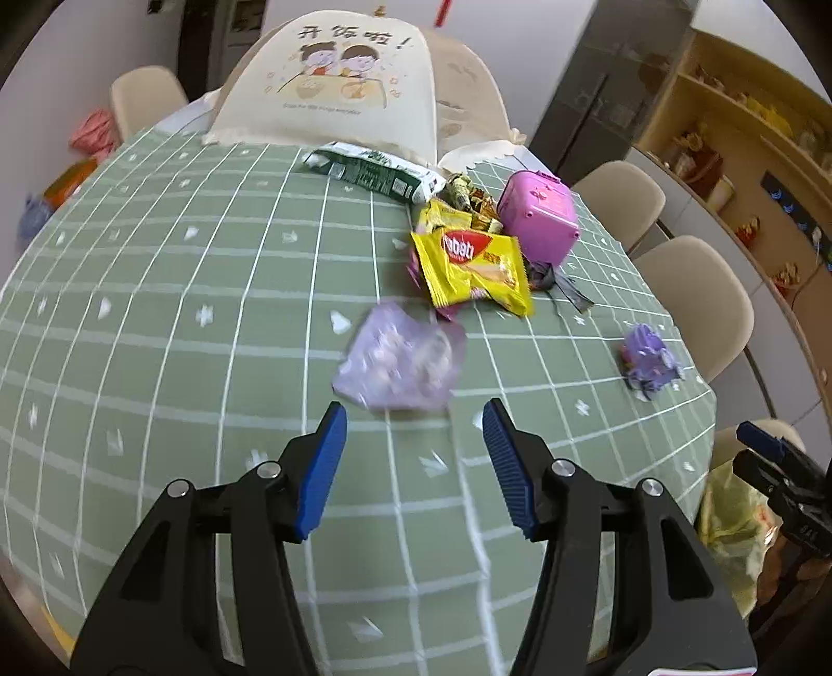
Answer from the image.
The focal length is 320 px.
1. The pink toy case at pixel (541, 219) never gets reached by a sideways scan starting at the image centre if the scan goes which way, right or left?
left
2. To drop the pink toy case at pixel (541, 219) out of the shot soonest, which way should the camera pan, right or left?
left
